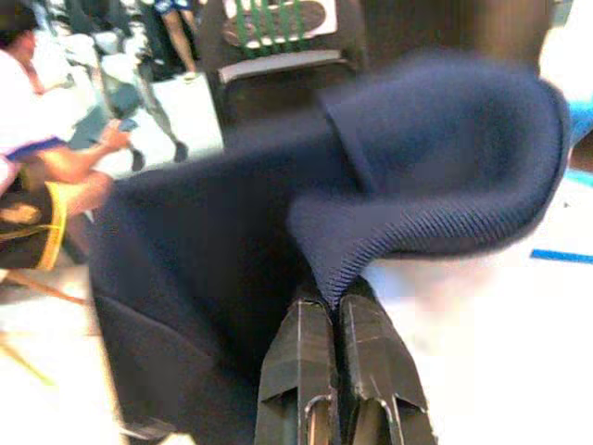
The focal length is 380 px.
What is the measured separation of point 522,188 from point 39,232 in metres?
1.041

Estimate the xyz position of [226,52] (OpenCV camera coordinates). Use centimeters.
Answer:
(-16.7, -41.1, 89.3)

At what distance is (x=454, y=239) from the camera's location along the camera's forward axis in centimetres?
7.4

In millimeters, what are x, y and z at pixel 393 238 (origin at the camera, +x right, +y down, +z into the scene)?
(19, 3, 74)

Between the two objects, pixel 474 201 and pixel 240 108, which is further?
pixel 240 108

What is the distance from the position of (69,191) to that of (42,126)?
0.163 meters

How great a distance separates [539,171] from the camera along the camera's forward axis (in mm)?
81

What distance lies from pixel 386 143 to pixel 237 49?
2.967 ft

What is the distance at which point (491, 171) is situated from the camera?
0.093 meters

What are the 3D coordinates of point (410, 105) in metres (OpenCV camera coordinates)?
(0.030, -0.031, 0.096)

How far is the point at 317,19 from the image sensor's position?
890mm

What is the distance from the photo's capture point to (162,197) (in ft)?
0.341

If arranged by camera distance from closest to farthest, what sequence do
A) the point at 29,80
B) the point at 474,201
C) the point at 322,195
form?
the point at 474,201, the point at 322,195, the point at 29,80

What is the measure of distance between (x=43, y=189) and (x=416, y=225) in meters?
1.047

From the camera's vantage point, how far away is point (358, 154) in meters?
0.099

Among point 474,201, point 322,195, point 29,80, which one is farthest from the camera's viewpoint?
point 29,80

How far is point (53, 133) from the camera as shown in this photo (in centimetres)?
89.1

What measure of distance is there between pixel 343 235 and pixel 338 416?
0.113 feet

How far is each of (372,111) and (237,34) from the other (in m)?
0.898

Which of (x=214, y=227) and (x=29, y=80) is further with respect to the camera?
(x=29, y=80)

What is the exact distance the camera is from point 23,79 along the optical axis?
0.868 m

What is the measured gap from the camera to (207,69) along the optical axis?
899mm

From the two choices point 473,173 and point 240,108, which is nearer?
point 473,173
